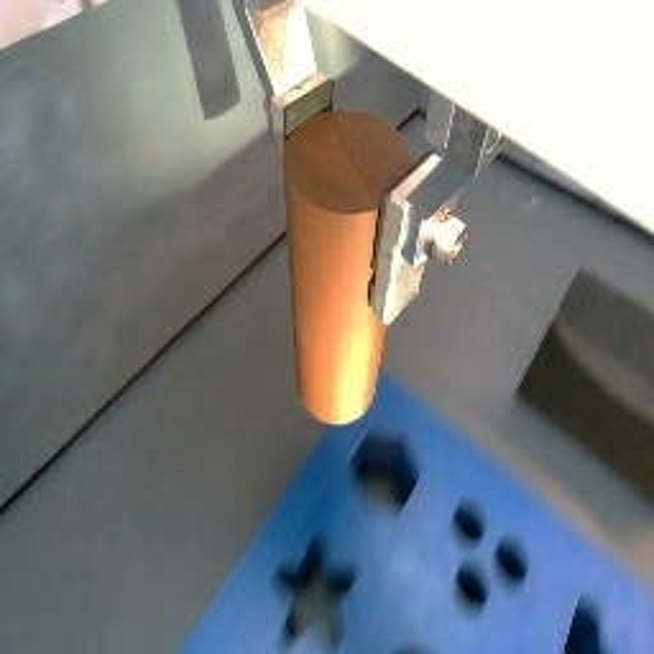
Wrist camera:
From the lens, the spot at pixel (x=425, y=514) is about 9.5 inches away.
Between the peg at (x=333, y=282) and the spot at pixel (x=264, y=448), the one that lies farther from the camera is the spot at pixel (x=264, y=448).
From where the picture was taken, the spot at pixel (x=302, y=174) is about 4.9 inches away.
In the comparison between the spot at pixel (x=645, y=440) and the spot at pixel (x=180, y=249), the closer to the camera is the spot at pixel (x=645, y=440).
